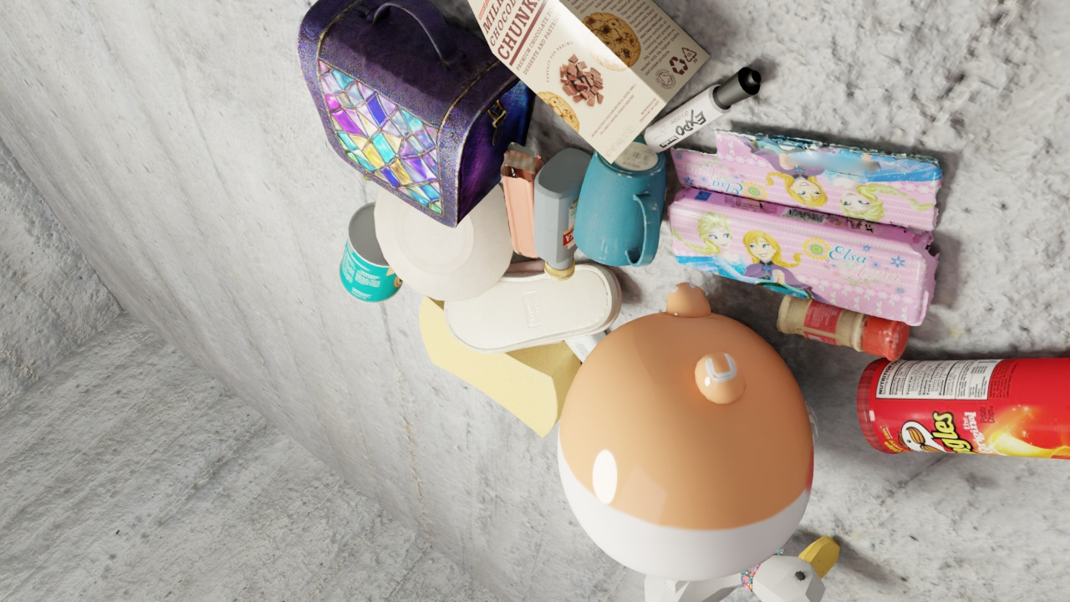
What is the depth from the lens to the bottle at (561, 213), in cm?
81.6
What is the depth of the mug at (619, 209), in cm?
71.2
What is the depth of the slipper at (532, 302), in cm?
96.4
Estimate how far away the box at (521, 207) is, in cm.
82.9
